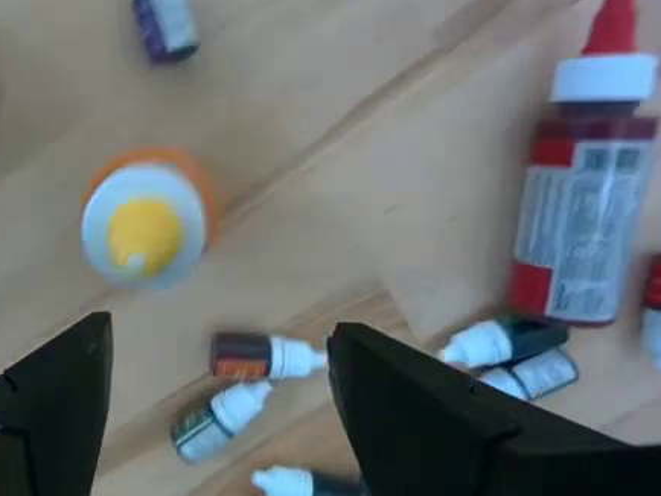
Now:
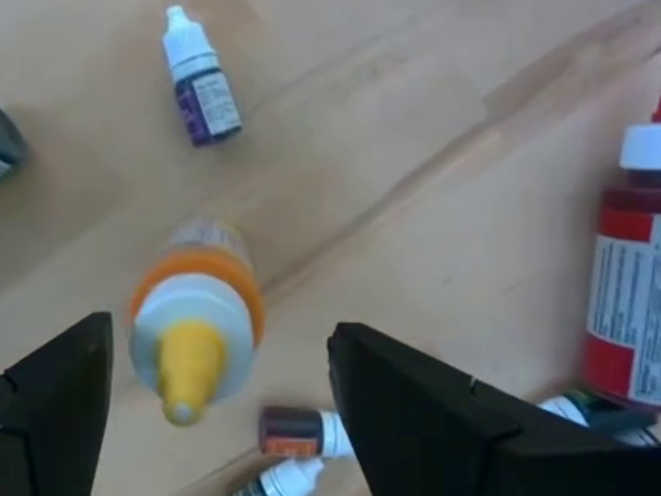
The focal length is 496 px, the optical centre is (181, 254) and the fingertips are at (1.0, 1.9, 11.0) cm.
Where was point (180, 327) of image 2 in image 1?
[131, 203]
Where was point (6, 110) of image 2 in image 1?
out of view
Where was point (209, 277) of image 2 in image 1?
[169, 166]
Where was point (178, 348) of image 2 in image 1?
[131, 224]
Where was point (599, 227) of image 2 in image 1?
[530, 159]
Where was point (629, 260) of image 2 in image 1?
[554, 187]
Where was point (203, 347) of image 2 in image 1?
[157, 228]
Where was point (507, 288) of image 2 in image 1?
[447, 219]
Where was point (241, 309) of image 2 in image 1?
[199, 207]
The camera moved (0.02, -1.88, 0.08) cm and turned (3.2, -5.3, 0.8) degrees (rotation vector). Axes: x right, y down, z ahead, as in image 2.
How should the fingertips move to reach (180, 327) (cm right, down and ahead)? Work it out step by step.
Same point in image 1: (131, 203)
Lens distortion: small
With the camera's turn undone = (131, 203) rotated by (-3.2, 5.3, -0.8) degrees = (177, 231)
Disparity in y = 231 − 327 = -96 px
Pixels from centre = 231 − 254 = -23 px
Depth = (focal length × move down − pixels from centre × move ahead) / disparity = (496 × (-1.88) − (-23) × 0.08) / (-96) = (-932.48 − (-1.84)) / (-96) = -930.64 / (-96) = 9.7 cm
Right of the camera = (x − centre x) × depth / focal length = (180 − 181) × 9.7 / 496 = 0.0 cm
Down from the camera = (y − centre y) × depth / focal length = (327 − 254) × 9.7 / 496 = 1.4 cm
From the fingertips = (right, down, depth) − fingertips = (0.0, 1.4, 9.7) − (1.0, 1.9, 11.0) = (-1.0, -0.5, -1.3) cm
Between the fingers? yes
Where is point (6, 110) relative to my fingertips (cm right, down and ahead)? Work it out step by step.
Same point in image 1: out of view, so can't triangulate
Depth by eye ≈ 19.1 cm
Right of the camera = (x − centre x) × depth / focal length = (6 − 181) × 19.1 / 496 = -6.7 cm
Down from the camera = (y − centre y) × depth / focal length = (110 − 254) × 19.1 / 496 = -5.5 cm
From the fingertips = (right, down, depth) − fingertips = (-6.7, -5.5, 19.1) − (1.0, 1.9, 11.0) = (-7.7, -7.4, 8.1) cm
Between the fingers? no
